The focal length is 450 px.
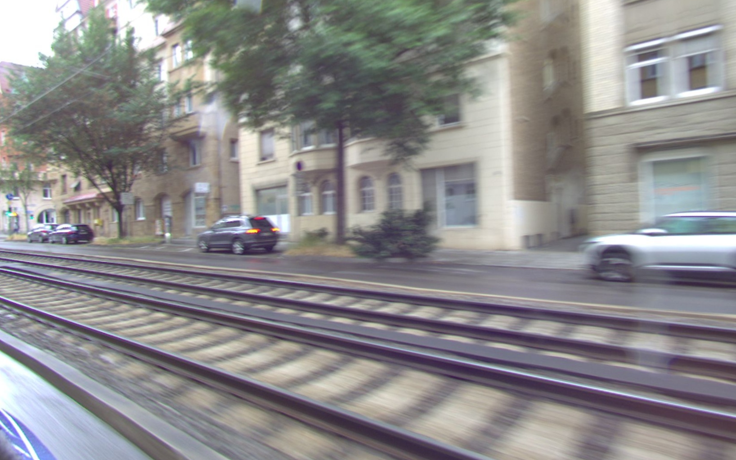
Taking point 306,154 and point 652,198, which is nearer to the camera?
point 652,198

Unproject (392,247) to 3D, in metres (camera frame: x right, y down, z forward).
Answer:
(0.81, 0.57, 14.98)

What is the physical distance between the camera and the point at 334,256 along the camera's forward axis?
1588cm

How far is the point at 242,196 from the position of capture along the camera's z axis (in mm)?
30541

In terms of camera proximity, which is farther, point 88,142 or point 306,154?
point 88,142

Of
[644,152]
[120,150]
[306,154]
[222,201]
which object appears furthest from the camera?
[222,201]

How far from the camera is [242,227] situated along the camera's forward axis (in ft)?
63.4

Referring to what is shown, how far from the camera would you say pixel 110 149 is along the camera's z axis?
25302 millimetres

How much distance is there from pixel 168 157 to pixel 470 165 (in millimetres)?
19367

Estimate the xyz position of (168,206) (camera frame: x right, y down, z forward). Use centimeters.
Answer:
(-1466, -171, 3332)

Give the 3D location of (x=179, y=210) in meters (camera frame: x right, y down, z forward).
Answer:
(-13.04, -1.33, 31.49)

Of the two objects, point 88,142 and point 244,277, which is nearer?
point 244,277

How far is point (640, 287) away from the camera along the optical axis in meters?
9.67

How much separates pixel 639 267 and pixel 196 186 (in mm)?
25079

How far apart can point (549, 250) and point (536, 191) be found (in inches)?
107

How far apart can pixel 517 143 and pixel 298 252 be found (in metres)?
9.43

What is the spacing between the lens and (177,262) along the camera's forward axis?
55.7ft

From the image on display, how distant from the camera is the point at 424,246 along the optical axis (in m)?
14.8

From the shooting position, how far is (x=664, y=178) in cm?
1380

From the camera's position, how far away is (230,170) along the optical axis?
29756 mm

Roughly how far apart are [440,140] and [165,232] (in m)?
18.7

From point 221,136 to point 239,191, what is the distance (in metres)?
3.64

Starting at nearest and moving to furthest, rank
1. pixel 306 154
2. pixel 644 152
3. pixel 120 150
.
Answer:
pixel 644 152
pixel 306 154
pixel 120 150
